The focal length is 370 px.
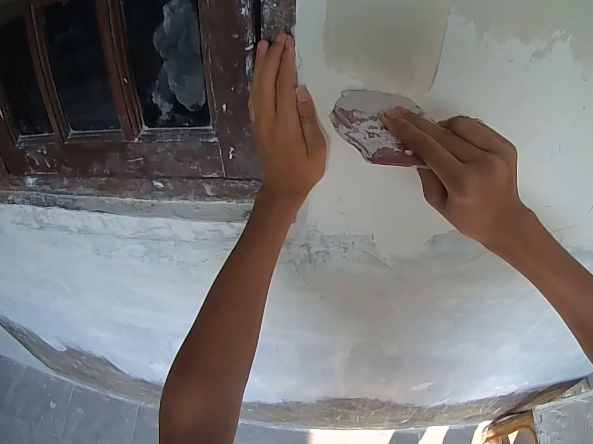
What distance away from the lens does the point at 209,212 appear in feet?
1.557

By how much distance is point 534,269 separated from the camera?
0.838 feet

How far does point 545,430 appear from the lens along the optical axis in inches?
29.57

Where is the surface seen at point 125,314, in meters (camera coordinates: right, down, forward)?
(-0.383, 0.200, 0.722)

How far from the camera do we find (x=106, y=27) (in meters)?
0.329

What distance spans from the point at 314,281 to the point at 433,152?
1.094 feet

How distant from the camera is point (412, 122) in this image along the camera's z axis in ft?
0.865

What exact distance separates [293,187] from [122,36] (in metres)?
0.268

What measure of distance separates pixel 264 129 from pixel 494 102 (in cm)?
22.6

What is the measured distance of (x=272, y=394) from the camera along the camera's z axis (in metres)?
0.980

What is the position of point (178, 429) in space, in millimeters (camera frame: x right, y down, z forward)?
(-94, 150, 227)

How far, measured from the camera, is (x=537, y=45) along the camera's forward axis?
0.254 m

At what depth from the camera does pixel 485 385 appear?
843 millimetres

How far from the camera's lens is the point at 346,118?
272 mm

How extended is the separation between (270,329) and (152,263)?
25.4 centimetres

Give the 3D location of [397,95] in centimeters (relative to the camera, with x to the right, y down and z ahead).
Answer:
(9.0, -11.8, 31.3)

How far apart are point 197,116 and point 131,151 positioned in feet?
0.369
